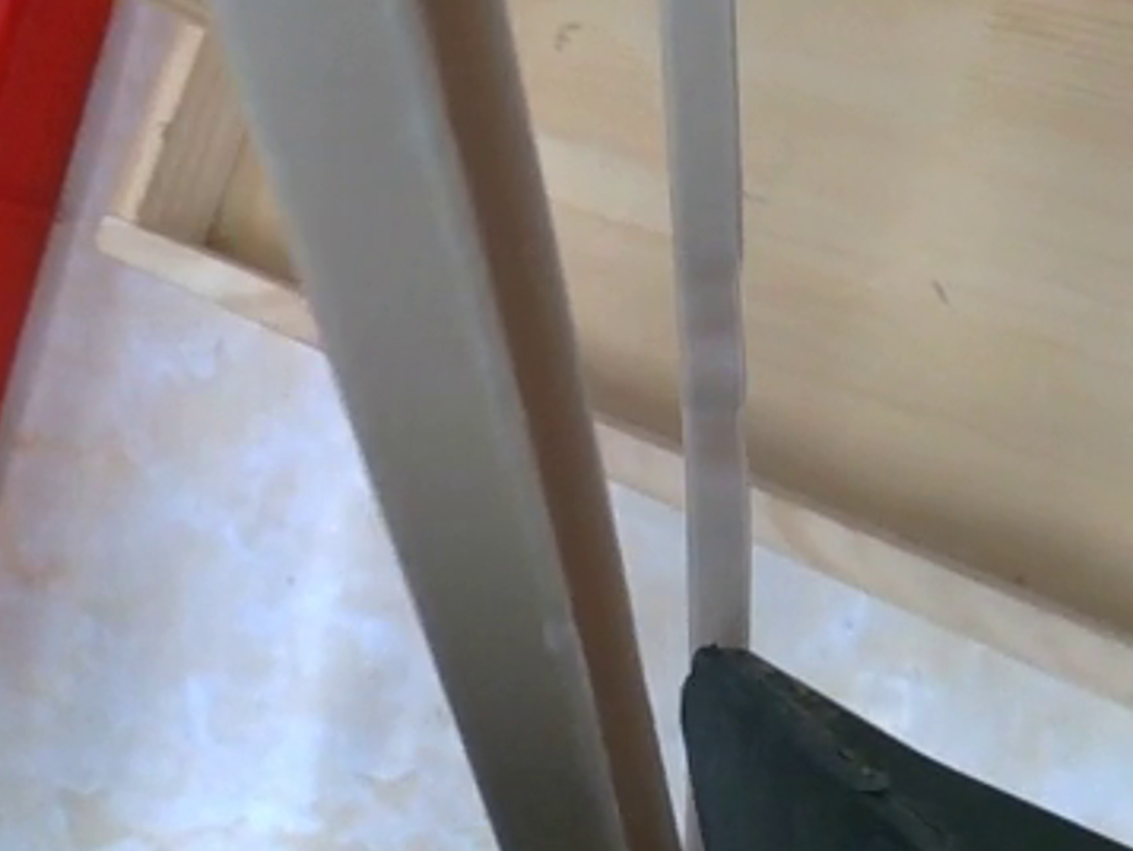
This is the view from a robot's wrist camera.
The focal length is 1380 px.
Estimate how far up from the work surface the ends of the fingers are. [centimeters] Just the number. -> 33.2
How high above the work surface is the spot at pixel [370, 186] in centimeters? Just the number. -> 39.6
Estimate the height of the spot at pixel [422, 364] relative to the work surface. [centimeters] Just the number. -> 38.9
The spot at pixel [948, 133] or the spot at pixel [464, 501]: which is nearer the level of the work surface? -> spot at pixel [948, 133]
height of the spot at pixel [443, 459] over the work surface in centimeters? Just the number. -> 38.5
